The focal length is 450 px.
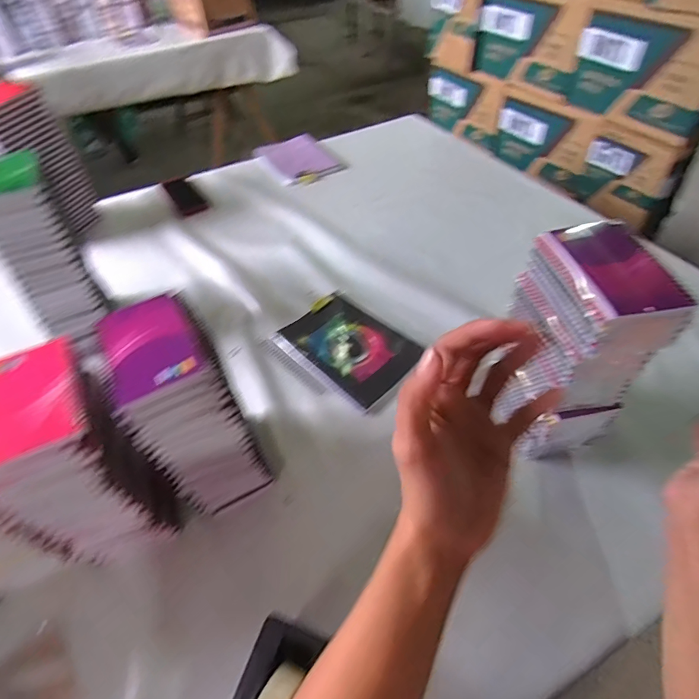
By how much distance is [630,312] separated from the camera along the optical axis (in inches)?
14.60

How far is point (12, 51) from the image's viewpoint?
71.63 inches

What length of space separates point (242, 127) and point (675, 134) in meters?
1.756

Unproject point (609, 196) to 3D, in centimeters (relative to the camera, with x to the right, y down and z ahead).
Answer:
(84.3, -49.6, 146.2)

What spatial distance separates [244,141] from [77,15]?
2.642ft

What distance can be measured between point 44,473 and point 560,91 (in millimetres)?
1661

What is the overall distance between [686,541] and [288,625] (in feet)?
1.167

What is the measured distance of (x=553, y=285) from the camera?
443mm

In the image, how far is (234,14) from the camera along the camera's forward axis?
1.876 m

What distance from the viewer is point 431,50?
5.545ft

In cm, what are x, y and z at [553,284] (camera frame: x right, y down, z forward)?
(20.1, -6.4, 44.3)

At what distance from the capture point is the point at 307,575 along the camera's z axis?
52.9 cm

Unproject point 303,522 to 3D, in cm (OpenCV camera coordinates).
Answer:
(-5.7, 21.4, 55.8)

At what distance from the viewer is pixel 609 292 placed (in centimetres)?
38.1

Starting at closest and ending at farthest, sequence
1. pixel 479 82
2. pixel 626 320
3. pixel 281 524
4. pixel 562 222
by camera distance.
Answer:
pixel 626 320
pixel 281 524
pixel 562 222
pixel 479 82

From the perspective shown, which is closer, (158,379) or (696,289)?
(158,379)

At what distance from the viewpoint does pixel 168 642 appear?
46.3 centimetres

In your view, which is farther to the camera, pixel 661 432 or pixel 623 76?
pixel 623 76

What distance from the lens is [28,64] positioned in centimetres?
180.6

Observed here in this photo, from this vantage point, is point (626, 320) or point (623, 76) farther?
point (623, 76)

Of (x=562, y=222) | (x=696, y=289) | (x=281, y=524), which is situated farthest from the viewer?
(x=562, y=222)

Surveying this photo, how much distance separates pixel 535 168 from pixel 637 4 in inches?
20.88

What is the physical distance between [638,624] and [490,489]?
34.9 cm
